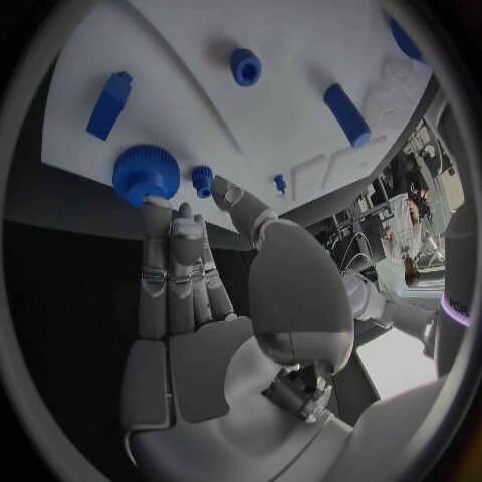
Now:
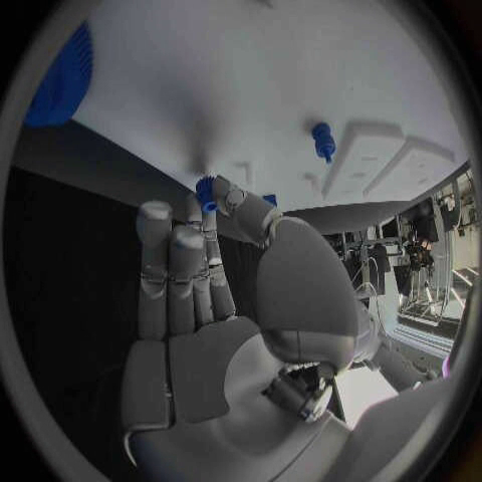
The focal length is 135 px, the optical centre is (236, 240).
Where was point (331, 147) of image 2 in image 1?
[284, 186]
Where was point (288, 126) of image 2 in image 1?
[261, 182]
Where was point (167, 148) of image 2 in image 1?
[201, 206]
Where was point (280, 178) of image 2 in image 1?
[263, 202]
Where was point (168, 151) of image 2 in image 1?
[201, 208]
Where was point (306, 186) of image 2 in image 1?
[281, 200]
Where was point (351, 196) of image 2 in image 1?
[315, 194]
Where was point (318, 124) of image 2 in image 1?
[276, 176]
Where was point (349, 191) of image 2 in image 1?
[311, 193]
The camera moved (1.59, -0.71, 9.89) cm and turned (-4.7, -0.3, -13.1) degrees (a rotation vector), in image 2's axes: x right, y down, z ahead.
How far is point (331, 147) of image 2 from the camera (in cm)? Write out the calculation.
Match in image 1: (284, 186)
Lens distortion: too large to triangulate
Depth ≈ 6.8 cm
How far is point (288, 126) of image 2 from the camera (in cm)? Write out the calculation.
Match in image 1: (261, 182)
Lens distortion: too large to triangulate
Depth ≈ 7.5 cm
